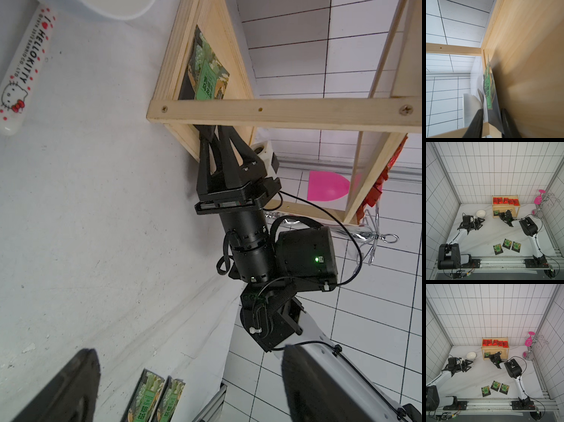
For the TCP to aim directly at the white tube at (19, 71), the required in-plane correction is 9.8 cm to the left and 9.1 cm up.
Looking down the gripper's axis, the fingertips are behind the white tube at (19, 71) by 10.9 cm.
